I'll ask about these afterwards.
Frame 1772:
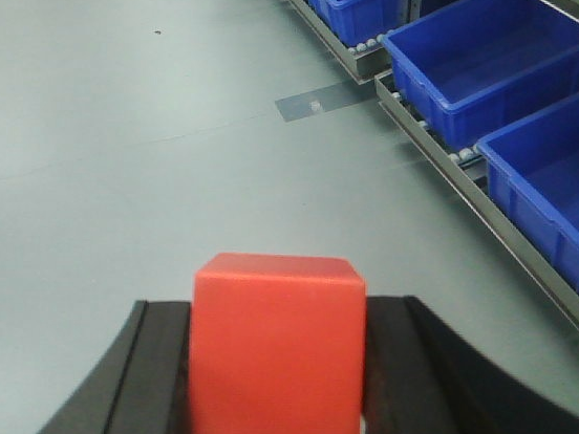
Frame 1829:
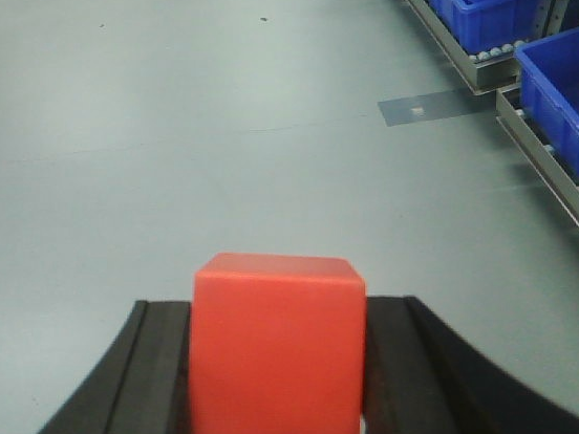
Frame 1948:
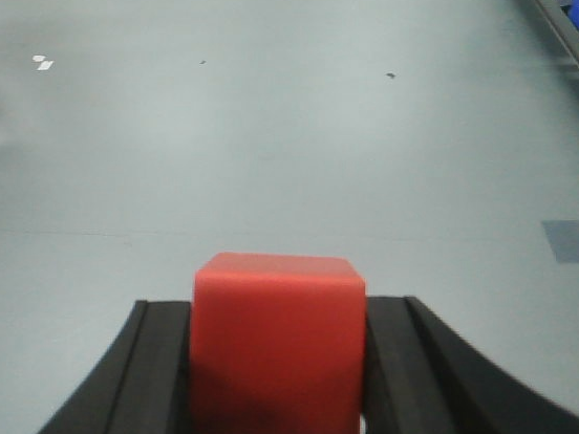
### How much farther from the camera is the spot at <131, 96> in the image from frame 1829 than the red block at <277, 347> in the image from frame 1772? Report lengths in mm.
1868mm

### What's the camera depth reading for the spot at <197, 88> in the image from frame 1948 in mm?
approx. 1874mm

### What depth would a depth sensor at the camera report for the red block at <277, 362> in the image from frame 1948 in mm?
approx. 111mm

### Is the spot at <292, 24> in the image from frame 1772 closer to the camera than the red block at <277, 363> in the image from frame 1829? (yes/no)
no

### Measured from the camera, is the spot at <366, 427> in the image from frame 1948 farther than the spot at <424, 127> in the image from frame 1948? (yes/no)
no

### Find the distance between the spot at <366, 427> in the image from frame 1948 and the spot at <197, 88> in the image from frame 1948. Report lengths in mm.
approx. 1872mm

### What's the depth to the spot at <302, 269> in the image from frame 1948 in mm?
approx. 109mm

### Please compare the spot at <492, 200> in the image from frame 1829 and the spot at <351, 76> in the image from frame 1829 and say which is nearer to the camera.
the spot at <492, 200> in the image from frame 1829

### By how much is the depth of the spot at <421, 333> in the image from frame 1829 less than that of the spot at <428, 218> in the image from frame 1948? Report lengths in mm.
1229mm

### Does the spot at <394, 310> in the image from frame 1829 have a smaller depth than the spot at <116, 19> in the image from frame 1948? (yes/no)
yes

